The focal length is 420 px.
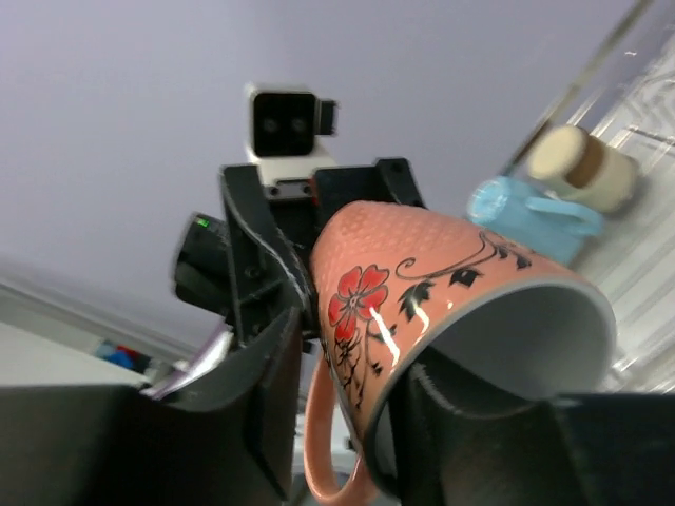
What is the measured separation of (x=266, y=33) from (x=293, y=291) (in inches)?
18.68

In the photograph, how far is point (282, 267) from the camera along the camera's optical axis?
0.175 metres

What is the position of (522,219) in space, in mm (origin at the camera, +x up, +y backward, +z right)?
(42, -434, 186)

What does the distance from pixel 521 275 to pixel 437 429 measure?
0.054 m

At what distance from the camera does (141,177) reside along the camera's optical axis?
0.599m

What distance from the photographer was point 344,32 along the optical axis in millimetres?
529

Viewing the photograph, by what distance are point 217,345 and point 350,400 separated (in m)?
0.288

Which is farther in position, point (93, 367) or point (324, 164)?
point (93, 367)

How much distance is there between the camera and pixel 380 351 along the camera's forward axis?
10.7 cm

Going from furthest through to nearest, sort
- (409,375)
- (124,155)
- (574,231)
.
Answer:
(124,155), (574,231), (409,375)

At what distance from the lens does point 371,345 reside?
0.362 ft

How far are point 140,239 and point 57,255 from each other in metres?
0.135

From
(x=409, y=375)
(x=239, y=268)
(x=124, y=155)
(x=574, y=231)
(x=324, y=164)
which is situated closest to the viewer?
(x=409, y=375)

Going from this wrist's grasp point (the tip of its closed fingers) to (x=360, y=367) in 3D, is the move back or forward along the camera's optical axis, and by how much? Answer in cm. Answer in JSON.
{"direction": "back", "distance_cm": 3.8}

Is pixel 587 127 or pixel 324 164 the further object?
pixel 587 127

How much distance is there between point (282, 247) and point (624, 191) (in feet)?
1.332

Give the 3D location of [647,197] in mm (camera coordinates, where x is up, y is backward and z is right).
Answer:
(67, -441, 324)

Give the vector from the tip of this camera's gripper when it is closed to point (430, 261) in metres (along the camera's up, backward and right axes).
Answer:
(0.017, 0.033, 0.025)

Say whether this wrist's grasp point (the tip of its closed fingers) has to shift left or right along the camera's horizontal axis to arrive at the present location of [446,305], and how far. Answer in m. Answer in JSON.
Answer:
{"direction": "right", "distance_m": 0.026}

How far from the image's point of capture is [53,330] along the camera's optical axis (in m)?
2.249

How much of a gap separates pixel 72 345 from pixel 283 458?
2.641m

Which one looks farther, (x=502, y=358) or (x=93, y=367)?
(x=93, y=367)

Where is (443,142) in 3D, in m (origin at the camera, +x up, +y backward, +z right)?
(0.171, -0.606, 0.143)

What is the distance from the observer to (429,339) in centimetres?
10.0

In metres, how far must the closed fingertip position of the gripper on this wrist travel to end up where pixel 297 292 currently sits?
0.021

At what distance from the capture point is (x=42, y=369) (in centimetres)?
210.7

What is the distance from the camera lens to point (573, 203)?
41.7 cm
